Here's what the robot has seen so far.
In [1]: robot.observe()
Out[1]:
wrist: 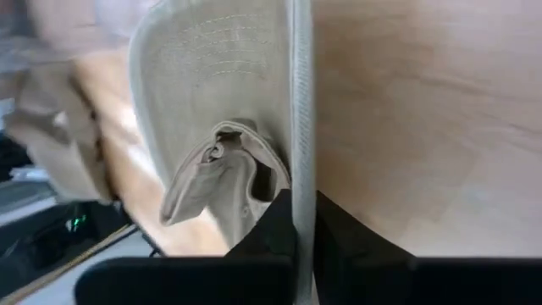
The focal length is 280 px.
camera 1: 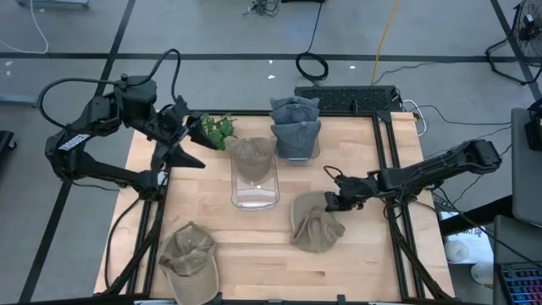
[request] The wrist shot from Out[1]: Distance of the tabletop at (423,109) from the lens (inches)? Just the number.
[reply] 4.3
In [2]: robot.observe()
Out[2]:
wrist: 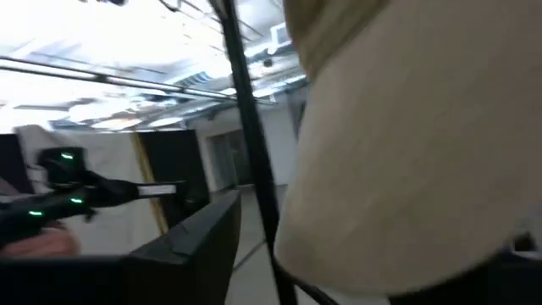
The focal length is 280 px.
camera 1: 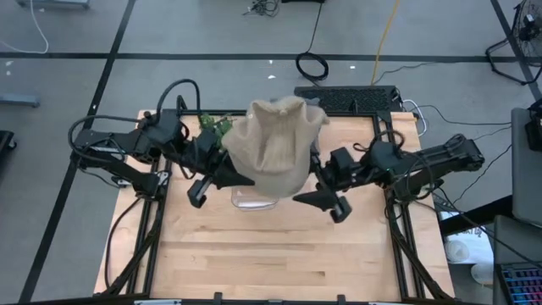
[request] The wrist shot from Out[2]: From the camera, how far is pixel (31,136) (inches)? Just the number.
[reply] 67.6
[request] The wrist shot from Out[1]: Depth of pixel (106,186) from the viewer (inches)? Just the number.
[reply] 18.2
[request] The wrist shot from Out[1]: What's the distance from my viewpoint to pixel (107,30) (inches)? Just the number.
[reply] 11.7
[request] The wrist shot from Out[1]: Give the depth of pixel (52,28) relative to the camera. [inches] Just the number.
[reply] 16.7
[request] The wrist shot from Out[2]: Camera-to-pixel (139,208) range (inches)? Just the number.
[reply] 89.7
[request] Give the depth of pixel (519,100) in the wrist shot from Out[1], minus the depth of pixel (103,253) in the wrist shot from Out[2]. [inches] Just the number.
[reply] -72.2
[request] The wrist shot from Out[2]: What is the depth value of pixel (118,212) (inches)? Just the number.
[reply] 82.7
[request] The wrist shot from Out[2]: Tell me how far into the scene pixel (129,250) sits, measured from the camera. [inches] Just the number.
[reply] 82.4
